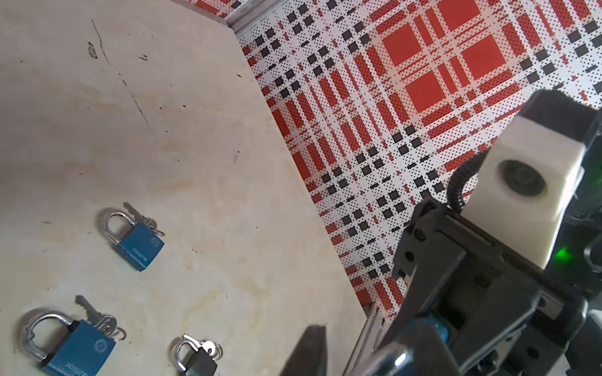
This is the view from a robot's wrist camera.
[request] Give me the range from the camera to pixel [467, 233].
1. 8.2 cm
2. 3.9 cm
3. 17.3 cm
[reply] 3.
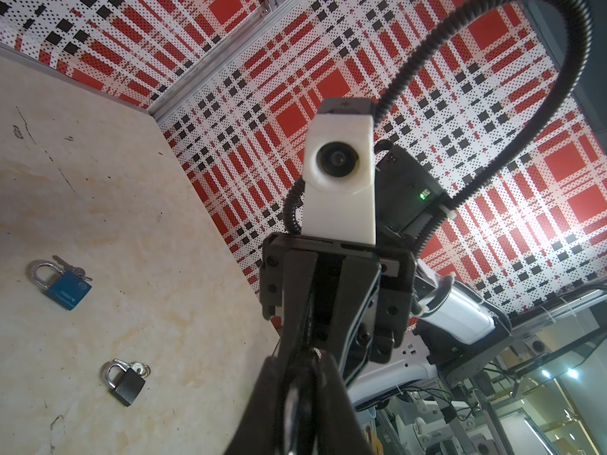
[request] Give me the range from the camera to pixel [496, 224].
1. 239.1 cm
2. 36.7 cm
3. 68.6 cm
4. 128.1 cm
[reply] 3.
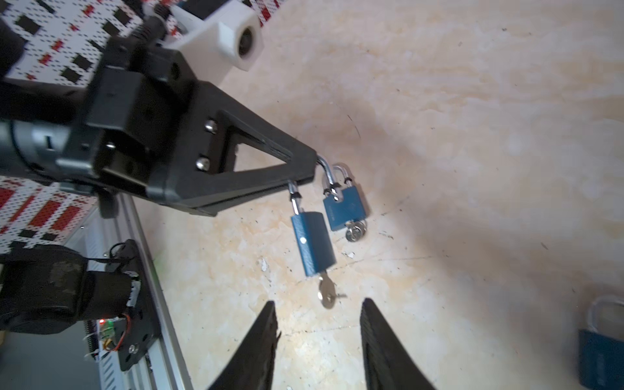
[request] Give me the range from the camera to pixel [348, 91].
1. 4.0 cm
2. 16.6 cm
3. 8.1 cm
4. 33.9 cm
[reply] 4.
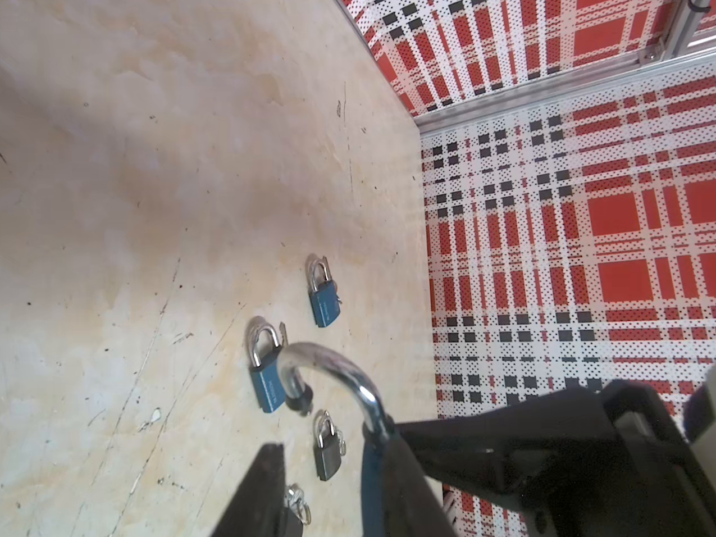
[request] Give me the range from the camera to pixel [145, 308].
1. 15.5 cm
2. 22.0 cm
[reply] 2.
